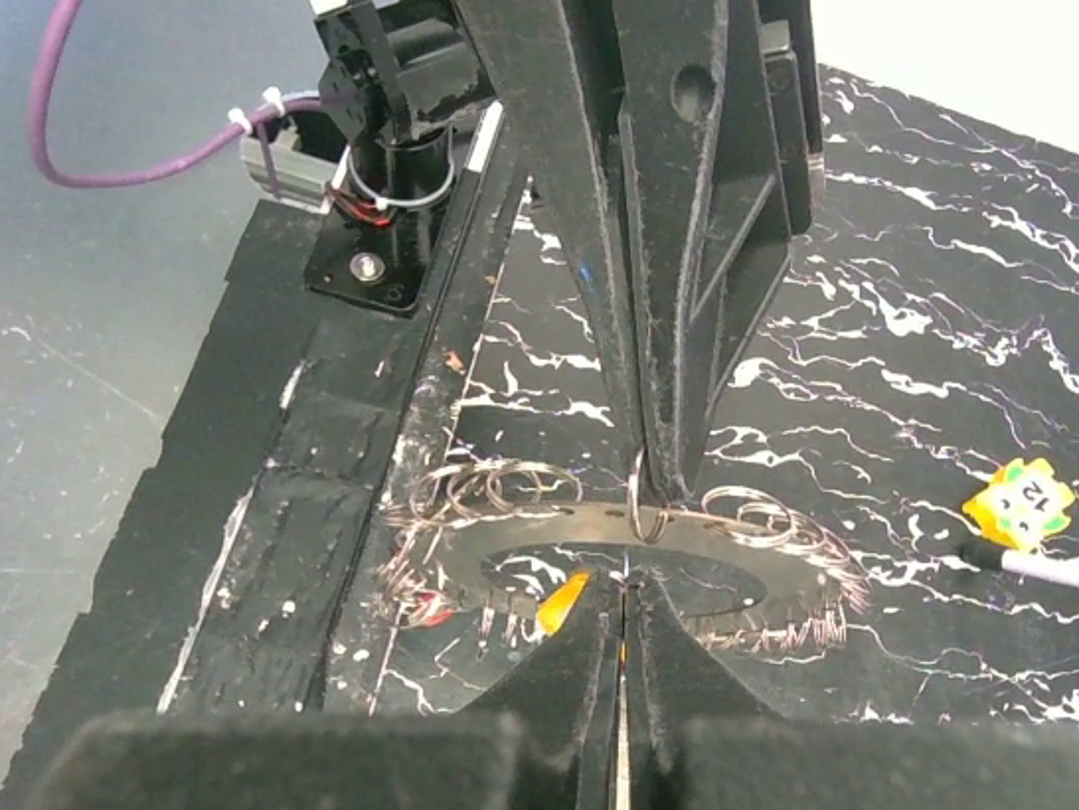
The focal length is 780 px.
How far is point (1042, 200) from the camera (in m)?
0.655
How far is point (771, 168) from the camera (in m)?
0.176
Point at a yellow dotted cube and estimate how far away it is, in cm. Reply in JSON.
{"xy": [1016, 512], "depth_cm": 51.4}
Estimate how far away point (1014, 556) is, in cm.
48.5
